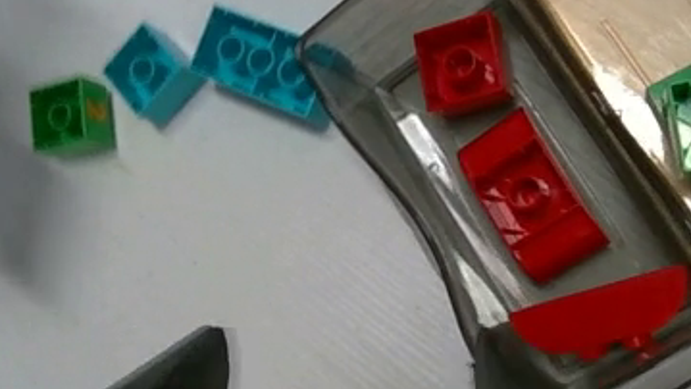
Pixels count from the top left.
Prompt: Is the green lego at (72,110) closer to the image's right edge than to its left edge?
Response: no

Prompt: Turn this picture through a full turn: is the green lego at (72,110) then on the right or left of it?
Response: left

